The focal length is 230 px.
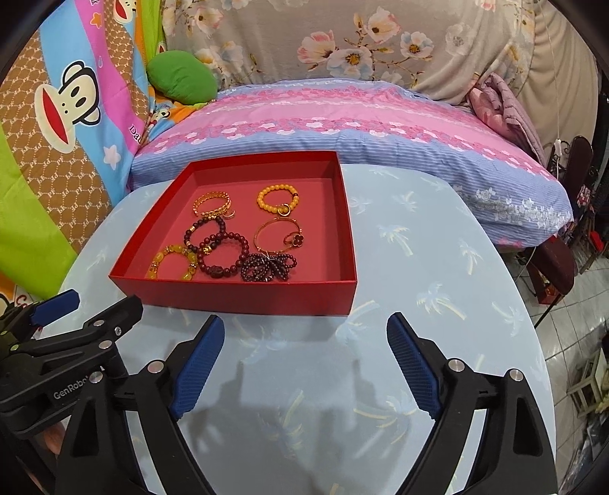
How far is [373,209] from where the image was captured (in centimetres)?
30.0

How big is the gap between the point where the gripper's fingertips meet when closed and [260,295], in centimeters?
6.2

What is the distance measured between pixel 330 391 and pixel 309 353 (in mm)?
37

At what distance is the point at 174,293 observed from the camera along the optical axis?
187mm

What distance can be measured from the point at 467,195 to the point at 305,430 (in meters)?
0.512

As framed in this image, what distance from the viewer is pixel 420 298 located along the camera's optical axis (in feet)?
0.682

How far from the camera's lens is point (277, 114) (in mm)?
543

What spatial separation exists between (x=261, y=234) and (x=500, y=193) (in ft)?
1.675

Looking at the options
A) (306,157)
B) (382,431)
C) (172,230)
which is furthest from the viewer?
(306,157)

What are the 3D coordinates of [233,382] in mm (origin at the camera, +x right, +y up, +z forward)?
(-58, -101, 165)

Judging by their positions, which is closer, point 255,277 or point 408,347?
point 408,347

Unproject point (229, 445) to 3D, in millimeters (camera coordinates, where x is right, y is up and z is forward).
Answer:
(-58, -143, 128)

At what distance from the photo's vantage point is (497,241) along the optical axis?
1.428ft

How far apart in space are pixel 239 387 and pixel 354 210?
0.244 metres

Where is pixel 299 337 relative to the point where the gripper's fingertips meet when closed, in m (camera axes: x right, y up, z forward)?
(-0.006, -0.032, 0.062)

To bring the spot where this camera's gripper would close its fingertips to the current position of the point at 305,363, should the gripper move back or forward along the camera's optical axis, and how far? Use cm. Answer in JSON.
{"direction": "forward", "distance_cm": 4.6}

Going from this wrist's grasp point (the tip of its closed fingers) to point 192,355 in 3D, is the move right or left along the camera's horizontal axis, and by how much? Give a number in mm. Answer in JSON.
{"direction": "left", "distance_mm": 43}

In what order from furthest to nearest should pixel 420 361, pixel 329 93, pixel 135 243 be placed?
pixel 329 93 > pixel 135 243 > pixel 420 361

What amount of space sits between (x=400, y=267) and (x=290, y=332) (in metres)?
0.131

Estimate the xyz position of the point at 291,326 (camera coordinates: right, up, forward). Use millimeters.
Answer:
(-12, -60, 198)

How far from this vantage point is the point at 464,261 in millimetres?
235

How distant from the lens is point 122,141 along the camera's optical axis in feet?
1.253

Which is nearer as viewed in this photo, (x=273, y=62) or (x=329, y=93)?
(x=329, y=93)

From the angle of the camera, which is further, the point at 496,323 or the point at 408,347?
the point at 496,323

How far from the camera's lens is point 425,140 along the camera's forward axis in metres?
0.430

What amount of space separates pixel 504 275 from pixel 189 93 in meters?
1.052

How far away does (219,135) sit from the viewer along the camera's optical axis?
17.90 inches
